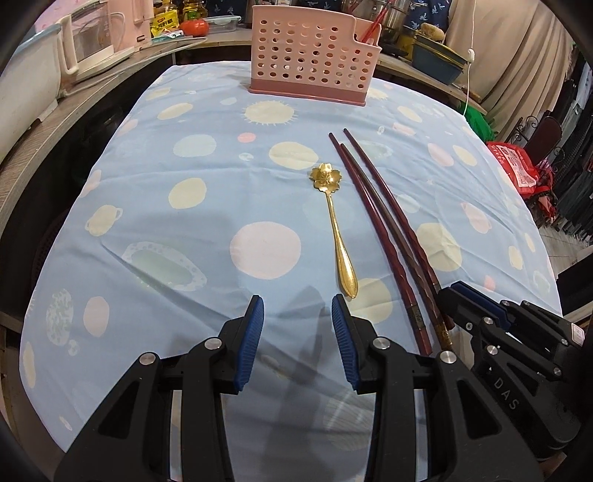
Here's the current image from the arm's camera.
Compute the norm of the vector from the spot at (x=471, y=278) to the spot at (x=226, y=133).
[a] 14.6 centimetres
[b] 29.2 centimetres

b

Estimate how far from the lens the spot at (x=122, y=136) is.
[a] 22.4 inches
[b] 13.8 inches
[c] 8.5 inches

c

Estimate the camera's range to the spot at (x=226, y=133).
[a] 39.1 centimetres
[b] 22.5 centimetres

b

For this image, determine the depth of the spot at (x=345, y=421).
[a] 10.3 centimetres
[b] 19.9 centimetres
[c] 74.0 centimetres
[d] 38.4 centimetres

a

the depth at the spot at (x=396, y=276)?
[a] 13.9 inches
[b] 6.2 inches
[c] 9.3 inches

b

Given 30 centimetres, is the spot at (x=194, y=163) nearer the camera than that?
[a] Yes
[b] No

a

